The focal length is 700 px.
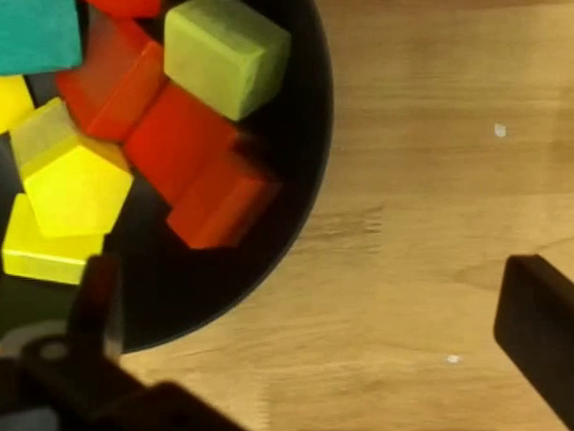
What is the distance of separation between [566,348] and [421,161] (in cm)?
16.7

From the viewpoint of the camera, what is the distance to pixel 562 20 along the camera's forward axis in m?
0.288

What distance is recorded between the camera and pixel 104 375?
0.104 m

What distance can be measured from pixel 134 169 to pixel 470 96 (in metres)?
0.139

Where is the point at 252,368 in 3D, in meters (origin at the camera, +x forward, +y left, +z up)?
(0.329, 0.017, -0.072)

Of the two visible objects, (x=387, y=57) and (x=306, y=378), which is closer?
(x=387, y=57)

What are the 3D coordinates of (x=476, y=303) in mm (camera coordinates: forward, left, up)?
(328, -83, -39)

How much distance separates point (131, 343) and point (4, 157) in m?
0.097

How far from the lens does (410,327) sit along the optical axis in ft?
1.080

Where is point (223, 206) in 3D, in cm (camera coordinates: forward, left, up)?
(23.8, 2.2, 0.3)

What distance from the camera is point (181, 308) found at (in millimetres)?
255

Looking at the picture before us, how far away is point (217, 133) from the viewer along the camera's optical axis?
0.797 feet

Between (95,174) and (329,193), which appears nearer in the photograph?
(95,174)

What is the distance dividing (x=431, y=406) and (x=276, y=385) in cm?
7.4

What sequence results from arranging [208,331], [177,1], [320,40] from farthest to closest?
1. [208,331]
2. [177,1]
3. [320,40]

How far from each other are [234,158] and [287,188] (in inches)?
0.83

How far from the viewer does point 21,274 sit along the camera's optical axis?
0.865ft

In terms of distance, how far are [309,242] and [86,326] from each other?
7.63 inches

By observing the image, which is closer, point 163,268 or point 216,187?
point 216,187

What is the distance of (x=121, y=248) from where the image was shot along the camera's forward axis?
0.943 feet

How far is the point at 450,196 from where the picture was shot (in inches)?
12.17

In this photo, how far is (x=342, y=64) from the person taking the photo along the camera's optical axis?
0.285 m

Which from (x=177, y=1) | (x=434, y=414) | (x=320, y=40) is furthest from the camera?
(x=434, y=414)
